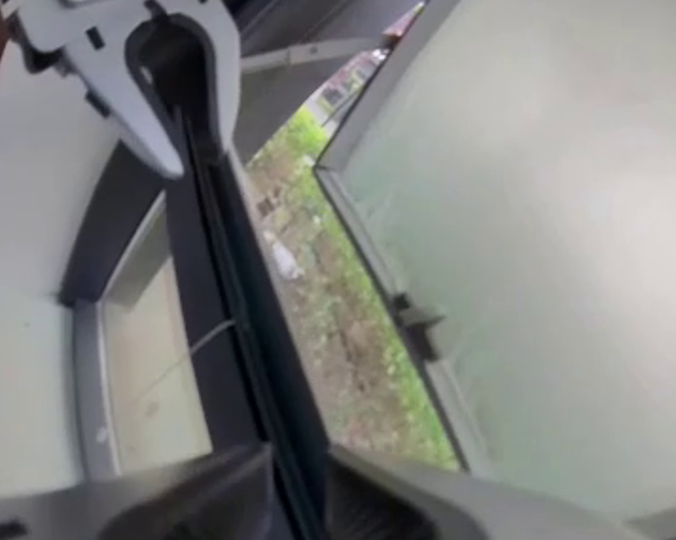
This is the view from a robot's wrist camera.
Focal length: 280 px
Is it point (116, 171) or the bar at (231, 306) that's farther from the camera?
Point (116, 171) is deeper.
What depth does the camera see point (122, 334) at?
Somewhere near 68.9 centimeters.
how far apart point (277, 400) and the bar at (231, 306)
Around 7.6 centimeters, point to point.
